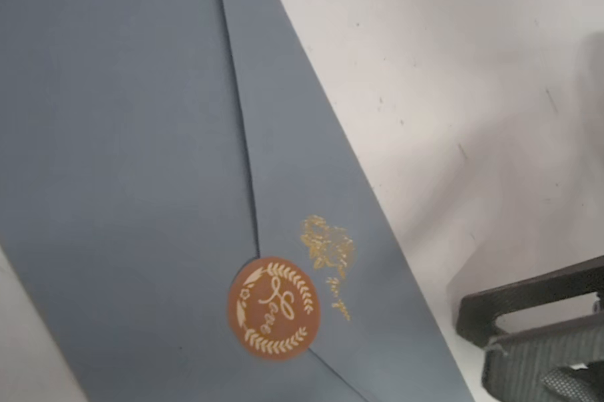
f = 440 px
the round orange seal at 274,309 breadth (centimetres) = 3
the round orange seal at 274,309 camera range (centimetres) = 14
